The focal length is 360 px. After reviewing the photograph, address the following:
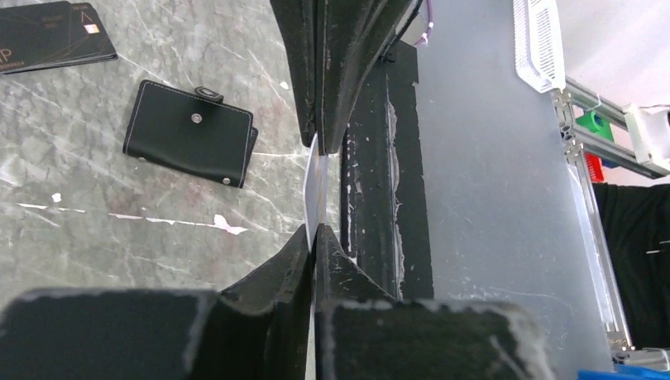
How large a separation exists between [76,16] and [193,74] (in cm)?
10.6

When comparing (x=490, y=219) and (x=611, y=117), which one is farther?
(x=611, y=117)

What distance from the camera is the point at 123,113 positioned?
1.031ft

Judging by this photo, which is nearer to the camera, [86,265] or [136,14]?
[86,265]

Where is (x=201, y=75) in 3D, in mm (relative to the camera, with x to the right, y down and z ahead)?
(-137, -117, 362)

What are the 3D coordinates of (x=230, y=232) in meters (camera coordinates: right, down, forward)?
(-0.098, 0.039, 0.332)

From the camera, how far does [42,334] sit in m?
0.031

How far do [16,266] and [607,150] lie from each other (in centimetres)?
97.6

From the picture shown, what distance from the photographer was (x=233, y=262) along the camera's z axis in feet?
1.070

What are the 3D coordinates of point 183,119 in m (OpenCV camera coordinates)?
(-0.139, -0.064, 0.325)

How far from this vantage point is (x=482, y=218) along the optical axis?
517mm

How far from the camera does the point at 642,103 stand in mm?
1791

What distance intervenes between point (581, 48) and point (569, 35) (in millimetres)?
122

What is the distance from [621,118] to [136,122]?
3.316 ft

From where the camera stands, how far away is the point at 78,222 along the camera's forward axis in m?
0.275

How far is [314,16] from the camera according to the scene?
9.1cm

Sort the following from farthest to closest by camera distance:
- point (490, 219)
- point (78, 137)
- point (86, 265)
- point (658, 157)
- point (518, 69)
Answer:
point (658, 157), point (518, 69), point (490, 219), point (78, 137), point (86, 265)

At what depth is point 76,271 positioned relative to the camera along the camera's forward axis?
10.44 inches

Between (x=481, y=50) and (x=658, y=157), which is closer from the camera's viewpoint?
(x=481, y=50)

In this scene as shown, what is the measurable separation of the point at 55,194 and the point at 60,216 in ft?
0.060

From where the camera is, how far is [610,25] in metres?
1.267

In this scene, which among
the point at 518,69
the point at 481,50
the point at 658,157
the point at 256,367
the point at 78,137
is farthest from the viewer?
the point at 658,157

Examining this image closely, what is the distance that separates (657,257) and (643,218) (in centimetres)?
10.0
